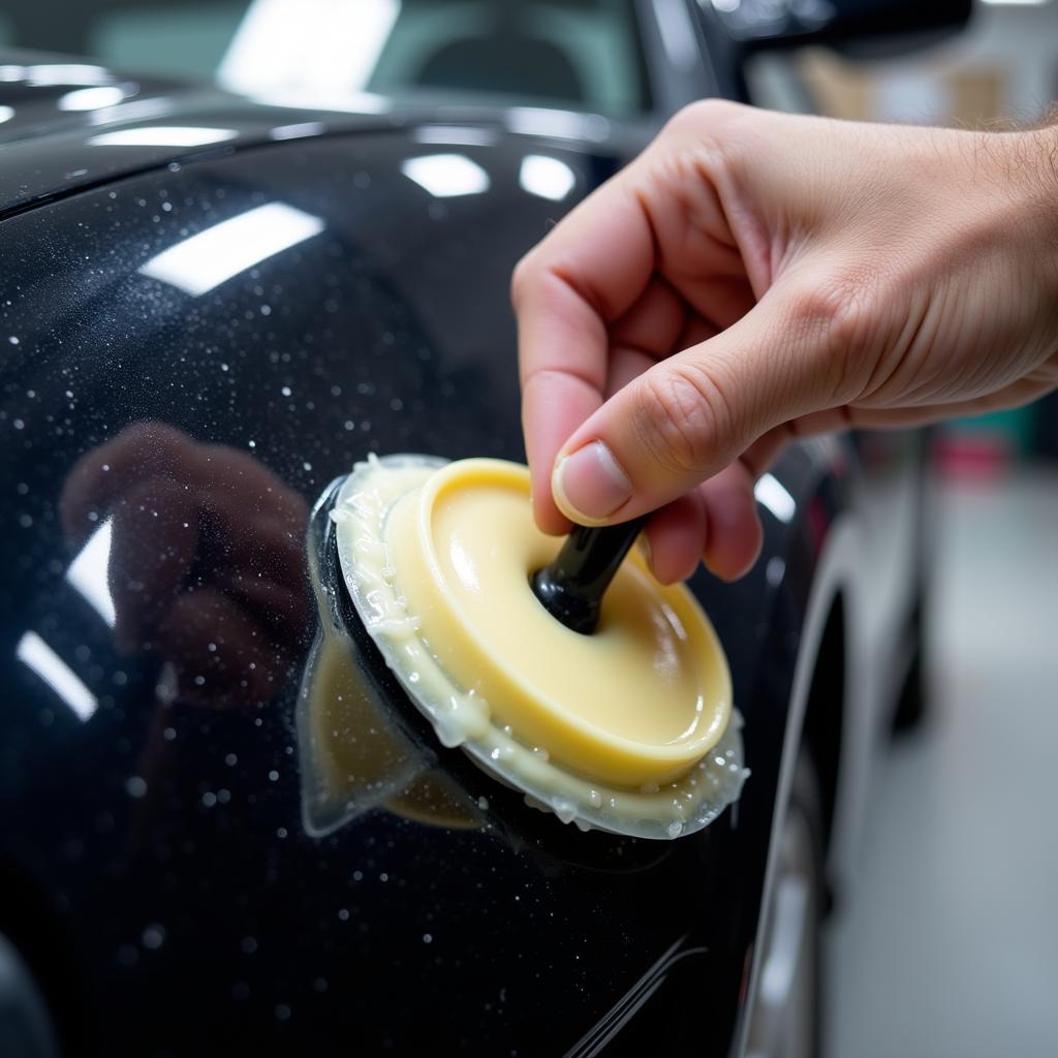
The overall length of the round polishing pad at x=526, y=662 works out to 96 mm.
